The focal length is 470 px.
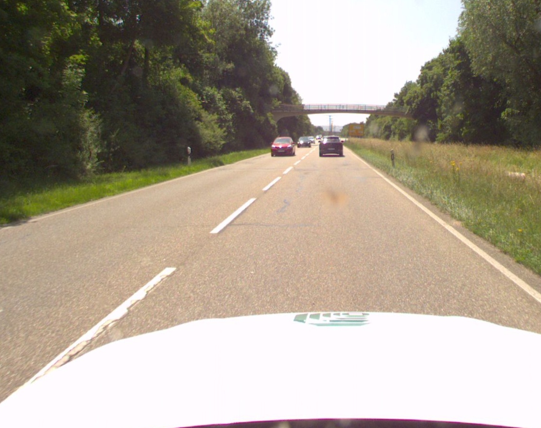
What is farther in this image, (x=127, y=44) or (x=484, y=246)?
(x=127, y=44)

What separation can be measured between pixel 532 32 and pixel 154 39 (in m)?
23.5

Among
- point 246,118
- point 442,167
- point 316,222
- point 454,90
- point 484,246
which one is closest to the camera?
point 484,246

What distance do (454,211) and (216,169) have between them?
15120 mm

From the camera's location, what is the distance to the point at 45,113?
18.1m

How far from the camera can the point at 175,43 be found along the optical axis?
29.5m

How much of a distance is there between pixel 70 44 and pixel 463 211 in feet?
72.3

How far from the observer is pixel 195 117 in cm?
3323

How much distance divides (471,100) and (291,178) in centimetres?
3253

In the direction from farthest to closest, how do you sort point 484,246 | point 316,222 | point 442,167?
point 442,167 → point 316,222 → point 484,246

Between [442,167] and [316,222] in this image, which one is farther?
[442,167]

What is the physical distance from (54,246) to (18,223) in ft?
7.82

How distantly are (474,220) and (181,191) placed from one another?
28.2ft

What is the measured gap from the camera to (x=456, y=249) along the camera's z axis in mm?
6147

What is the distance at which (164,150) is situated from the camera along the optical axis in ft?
91.3

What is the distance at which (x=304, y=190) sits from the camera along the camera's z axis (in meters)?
12.9

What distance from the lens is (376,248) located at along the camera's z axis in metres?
6.24

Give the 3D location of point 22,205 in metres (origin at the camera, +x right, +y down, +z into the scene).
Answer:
(-4.93, -0.23, 10.14)

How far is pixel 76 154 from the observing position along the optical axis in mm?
19741

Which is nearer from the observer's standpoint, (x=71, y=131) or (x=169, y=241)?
(x=169, y=241)

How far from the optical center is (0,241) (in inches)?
293

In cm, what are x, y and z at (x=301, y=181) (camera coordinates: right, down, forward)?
(111, -109, 1567)

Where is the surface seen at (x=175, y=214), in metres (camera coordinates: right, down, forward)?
(-1.82, -0.04, 9.63)
